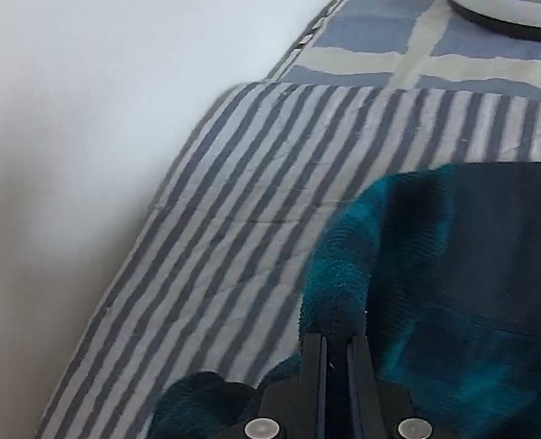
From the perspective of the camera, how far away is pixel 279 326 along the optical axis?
0.887 feet

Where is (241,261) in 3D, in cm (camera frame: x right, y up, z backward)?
(-2.1, -3.0, -31.5)

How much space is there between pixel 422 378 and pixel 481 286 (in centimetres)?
5.7

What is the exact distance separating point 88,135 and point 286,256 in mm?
226

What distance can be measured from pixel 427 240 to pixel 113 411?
26.2cm

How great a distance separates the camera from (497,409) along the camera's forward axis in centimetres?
16.9

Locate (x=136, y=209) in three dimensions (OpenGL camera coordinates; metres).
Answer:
(-0.136, 0.010, -0.424)

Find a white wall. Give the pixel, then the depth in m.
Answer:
[13,30], 0.309 m

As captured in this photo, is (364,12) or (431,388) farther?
(364,12)

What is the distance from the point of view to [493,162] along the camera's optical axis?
239 mm

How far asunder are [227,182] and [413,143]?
0.520ft

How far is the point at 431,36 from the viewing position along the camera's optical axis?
1.210 feet

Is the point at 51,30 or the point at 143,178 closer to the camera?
the point at 51,30

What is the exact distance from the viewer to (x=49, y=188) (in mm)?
363

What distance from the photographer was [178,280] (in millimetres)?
337

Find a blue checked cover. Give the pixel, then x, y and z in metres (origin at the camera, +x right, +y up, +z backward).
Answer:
[381, 37], at (0.108, 0.186, -0.401)

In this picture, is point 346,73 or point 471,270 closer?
point 471,270

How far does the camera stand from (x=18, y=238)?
0.350 meters

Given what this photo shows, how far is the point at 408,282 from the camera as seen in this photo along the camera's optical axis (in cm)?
21.8
